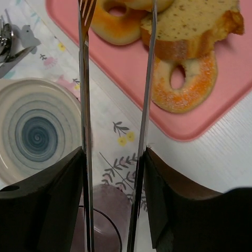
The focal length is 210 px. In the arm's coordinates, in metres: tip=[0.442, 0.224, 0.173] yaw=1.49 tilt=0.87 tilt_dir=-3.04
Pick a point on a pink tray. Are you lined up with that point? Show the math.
Pink tray: at (248, 78)
Spot straight below the gripper: (141, 137)
Offset right in the image ≈ 0.138 m
Offset up in the image ≈ 0.076 m
Image right, in the arm's axes = (cos(yaw), sin(yaw)) = (cos(1.49), sin(1.49)) = (0.081, 0.997)
Image up, in the arm's axes = (-sin(yaw), cos(yaw)) = (-0.997, 0.081)
Move = offset right · image right + offset up · image up = 0.138 · (0.081, 0.997) + 0.076 · (-0.997, 0.081) = (-0.065, 0.144) m
Goal = tip + move = (0.442, 0.224) + (-0.065, 0.144) = (0.377, 0.368) m
Distance to move = √((-0.065)² + 0.144²) = 0.158 m
Lined up (within 0.02 m)? 0.158 ≥ 0.02, so no
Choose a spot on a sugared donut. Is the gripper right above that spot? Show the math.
Sugared donut: at (185, 81)
Spot straight below the gripper: (141, 137)
Offset right in the image ≈ 0.059 m
Offset up in the image ≈ 0.070 m
Image right, in the arm's axes = (cos(yaw), sin(yaw)) = (cos(1.49), sin(1.49)) = (0.081, 0.997)
Image up, in the arm's axes = (-sin(yaw), cos(yaw)) = (-0.997, 0.081)
Move = offset right · image right + offset up · image up = 0.059 · (0.081, 0.997) + 0.070 · (-0.997, 0.081) = (-0.065, 0.064) m
Goal = tip + move = (0.442, 0.224) + (-0.065, 0.064) = (0.377, 0.288) m
Distance to move = √((-0.065)² + 0.064²) = 0.091 m
Lined up (within 0.02 m)? 0.091 ≥ 0.02, so no
